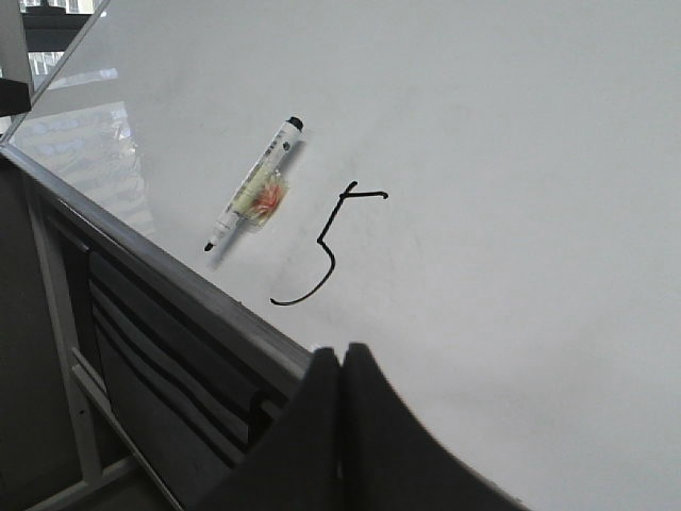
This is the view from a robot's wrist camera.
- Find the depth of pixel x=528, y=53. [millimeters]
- It's 365 mm away.
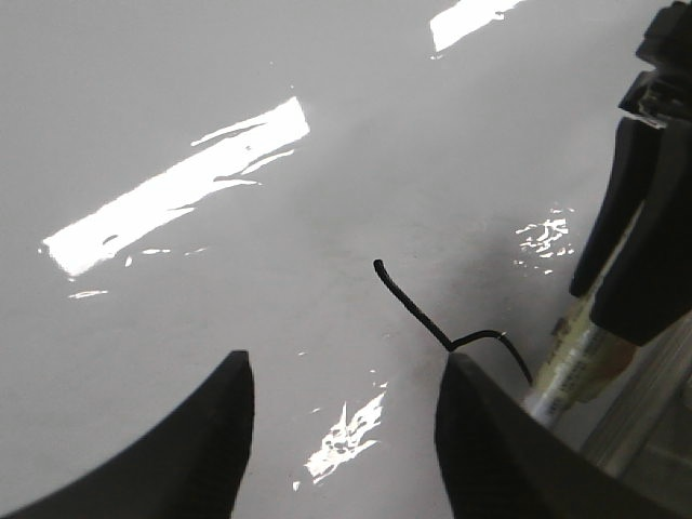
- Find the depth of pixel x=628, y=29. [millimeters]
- It's 373 mm away.
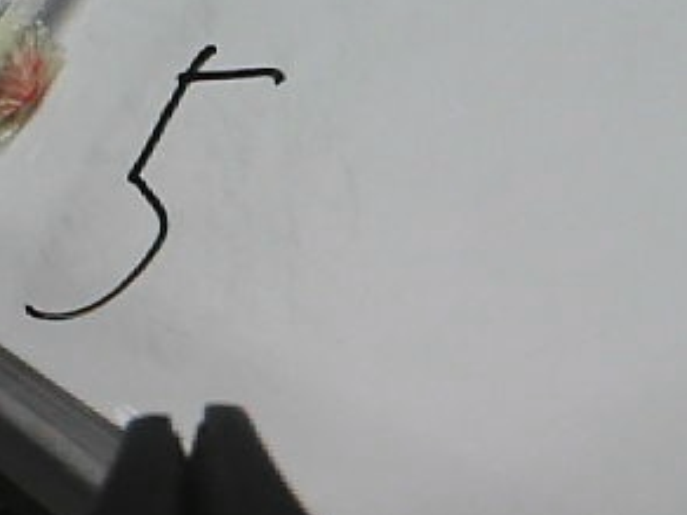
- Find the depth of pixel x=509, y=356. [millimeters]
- It's 314 mm away.
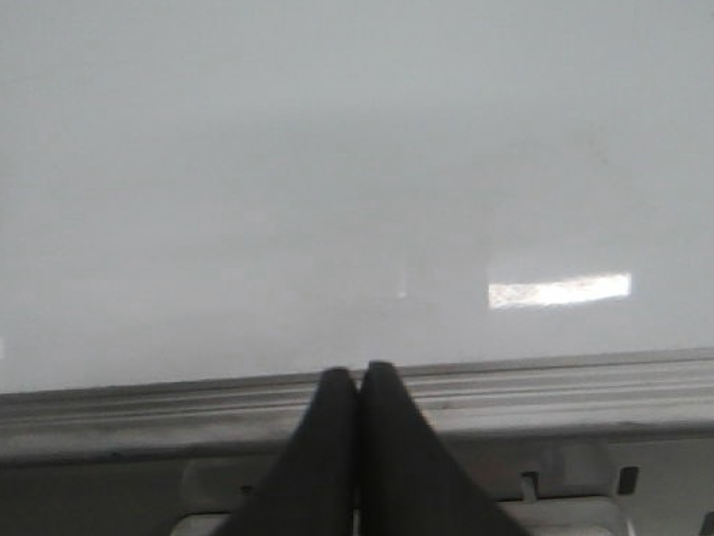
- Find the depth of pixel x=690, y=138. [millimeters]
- It's 175 mm away.
